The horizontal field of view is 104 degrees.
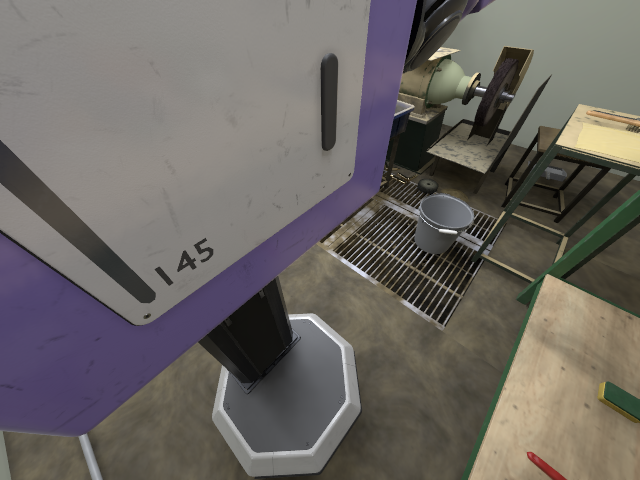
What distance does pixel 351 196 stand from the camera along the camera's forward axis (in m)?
0.256

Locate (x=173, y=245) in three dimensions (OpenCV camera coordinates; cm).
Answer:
(-7.6, 0.3, 12.9)

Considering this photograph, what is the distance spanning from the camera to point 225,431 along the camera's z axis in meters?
0.776

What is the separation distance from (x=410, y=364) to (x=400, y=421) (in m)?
0.221

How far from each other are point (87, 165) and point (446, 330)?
4.509 ft

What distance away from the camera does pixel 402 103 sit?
153.2 cm

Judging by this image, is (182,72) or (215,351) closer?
(182,72)

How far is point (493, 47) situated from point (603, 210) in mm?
1534

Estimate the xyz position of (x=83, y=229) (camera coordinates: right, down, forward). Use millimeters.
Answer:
(-92, -4, 96)

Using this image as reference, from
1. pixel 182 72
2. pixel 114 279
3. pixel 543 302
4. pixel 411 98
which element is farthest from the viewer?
pixel 411 98

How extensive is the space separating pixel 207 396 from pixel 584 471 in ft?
4.053

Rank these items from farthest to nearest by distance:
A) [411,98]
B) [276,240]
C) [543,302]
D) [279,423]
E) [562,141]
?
[411,98], [543,302], [562,141], [279,423], [276,240]

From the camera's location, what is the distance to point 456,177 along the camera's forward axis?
2009mm

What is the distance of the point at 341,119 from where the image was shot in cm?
18.0

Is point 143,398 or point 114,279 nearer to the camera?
point 114,279

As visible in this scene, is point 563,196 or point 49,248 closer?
point 49,248

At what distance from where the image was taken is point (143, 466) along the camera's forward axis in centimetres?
88.3

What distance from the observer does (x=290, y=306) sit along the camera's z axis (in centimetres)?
128.3

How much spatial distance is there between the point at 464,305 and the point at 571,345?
1.354 ft

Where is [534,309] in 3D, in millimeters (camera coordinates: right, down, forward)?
(856, 277, 989)

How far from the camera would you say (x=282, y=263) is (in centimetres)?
22.1

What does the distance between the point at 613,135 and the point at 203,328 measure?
59.29 inches

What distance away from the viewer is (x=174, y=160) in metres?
0.109
